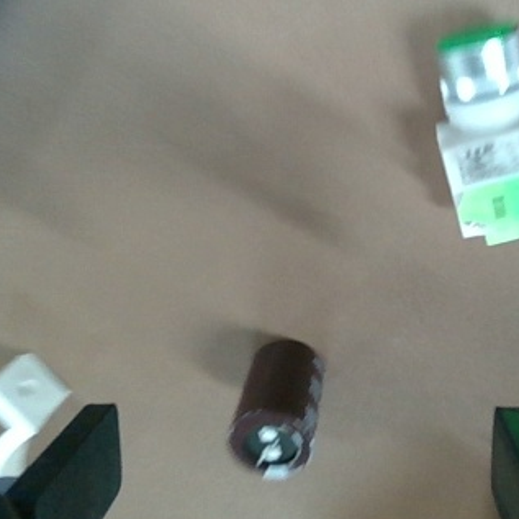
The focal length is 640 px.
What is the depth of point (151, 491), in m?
0.286
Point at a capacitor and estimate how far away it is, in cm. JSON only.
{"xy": [277, 416], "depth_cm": 21.4}
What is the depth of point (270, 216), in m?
0.229
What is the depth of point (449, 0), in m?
0.196
